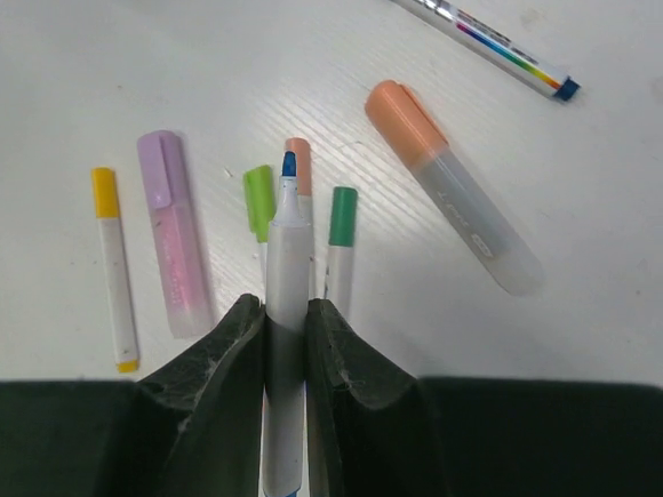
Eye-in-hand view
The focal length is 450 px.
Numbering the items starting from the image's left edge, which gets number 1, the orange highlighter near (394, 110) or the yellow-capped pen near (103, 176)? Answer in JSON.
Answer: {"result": "the yellow-capped pen"}
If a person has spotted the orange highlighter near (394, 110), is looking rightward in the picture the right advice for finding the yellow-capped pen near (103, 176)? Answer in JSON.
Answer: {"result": "no"}
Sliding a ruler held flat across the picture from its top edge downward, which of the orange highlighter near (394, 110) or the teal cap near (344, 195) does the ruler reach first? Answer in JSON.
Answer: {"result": "the orange highlighter"}
